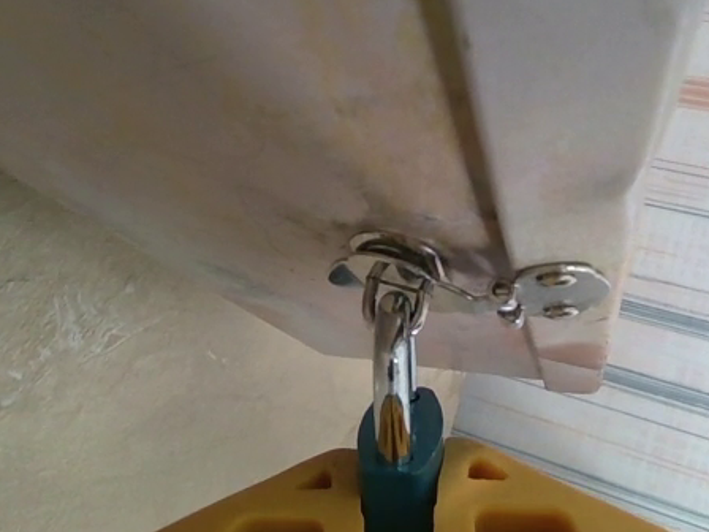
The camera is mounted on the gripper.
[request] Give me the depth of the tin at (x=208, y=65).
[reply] 6.5 cm.
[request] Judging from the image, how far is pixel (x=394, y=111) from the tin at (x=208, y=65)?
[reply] 2.0 cm.
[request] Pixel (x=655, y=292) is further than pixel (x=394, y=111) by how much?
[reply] 54.2 cm.
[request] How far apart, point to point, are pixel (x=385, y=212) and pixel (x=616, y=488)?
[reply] 64.0 cm.
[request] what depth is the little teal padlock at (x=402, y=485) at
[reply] 7.5 cm.
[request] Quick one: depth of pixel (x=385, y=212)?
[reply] 8.4 cm.
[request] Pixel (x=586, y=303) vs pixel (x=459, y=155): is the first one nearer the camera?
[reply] No.
